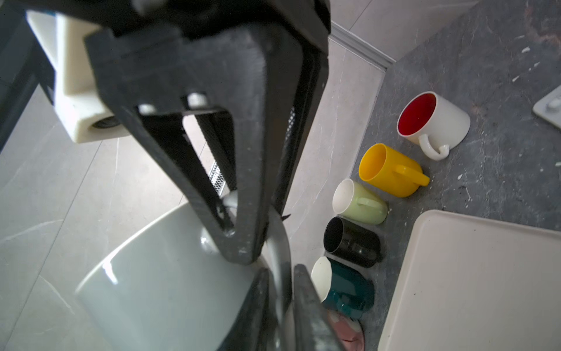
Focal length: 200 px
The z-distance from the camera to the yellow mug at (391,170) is 37 cm.
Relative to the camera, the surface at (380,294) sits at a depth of 39 cm.
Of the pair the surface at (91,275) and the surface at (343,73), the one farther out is the surface at (343,73).
